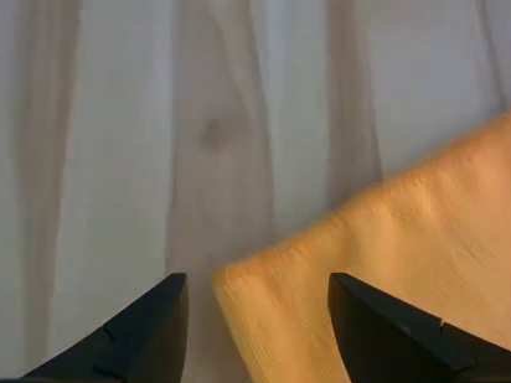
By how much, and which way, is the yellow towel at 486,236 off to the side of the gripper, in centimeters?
Right 8.4 centimeters.
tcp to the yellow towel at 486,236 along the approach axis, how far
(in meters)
0.041 meters.
